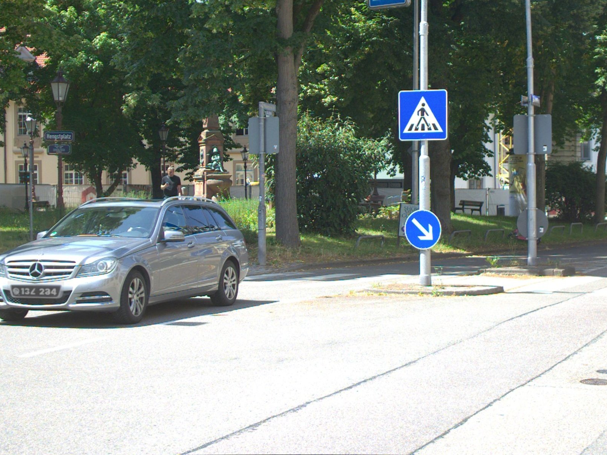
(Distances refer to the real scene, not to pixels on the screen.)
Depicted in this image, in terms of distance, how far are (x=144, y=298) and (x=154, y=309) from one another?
0.22 metres

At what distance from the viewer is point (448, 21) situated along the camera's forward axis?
119 feet

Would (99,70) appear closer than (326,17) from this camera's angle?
No

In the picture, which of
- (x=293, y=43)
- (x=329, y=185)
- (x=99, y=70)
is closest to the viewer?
(x=293, y=43)

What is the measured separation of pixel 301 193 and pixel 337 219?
613 centimetres

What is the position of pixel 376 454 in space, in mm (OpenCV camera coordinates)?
(432, 1336, 7701)

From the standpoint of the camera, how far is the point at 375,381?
10618 mm

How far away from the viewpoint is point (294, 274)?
2445 cm

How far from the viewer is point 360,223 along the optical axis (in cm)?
3552

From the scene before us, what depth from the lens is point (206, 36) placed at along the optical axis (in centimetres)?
2796

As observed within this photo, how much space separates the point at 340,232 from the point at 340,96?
4209 mm

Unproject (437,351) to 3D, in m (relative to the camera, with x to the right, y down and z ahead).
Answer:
(1.27, 1.18, 12.40)

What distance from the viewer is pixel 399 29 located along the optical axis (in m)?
35.3

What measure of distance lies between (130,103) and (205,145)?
5.11m

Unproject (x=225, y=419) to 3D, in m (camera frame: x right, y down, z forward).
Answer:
(-0.52, 1.28, 8.69)

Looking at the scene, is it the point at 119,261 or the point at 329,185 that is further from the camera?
the point at 329,185

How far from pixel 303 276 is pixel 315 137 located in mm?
11897

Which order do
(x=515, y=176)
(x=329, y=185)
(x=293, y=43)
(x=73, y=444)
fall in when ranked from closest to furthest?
(x=73, y=444) → (x=293, y=43) → (x=329, y=185) → (x=515, y=176)

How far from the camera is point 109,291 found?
14.7m

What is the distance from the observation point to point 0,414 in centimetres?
868

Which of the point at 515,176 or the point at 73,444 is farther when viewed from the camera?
the point at 515,176

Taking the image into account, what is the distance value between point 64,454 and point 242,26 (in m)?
22.1

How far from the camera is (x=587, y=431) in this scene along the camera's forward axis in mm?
8552
